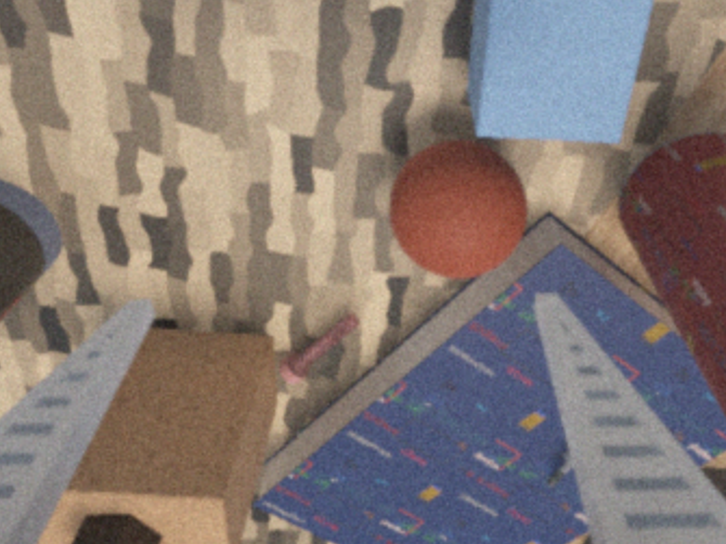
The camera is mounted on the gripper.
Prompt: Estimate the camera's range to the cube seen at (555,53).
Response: approx. 17.3 cm

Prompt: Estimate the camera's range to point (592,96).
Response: approx. 18.1 cm

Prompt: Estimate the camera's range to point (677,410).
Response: approx. 29.8 cm

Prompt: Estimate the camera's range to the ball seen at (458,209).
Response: approx. 20.9 cm

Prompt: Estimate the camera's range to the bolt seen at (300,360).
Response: approx. 32.3 cm

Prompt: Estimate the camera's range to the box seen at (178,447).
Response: approx. 27.4 cm

